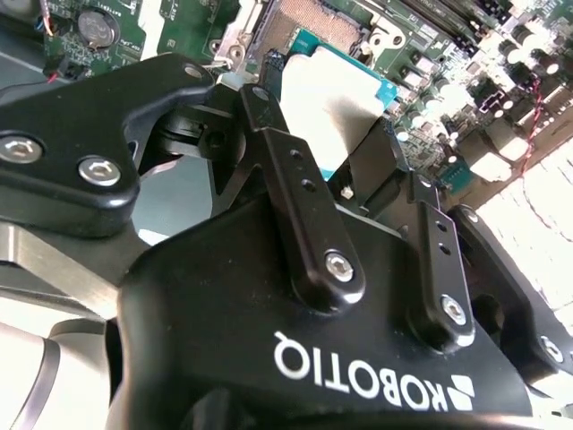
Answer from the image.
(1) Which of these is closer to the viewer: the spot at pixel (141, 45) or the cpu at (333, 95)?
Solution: The cpu at (333, 95).
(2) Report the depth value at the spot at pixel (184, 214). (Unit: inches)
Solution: About 8.3 inches.
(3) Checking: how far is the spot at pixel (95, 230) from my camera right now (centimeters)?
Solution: About 6.0 centimeters.
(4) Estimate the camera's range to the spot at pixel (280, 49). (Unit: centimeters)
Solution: About 21.5 centimeters.
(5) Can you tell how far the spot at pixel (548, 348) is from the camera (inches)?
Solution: About 3.1 inches.
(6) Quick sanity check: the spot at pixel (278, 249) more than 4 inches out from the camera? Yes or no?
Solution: No.
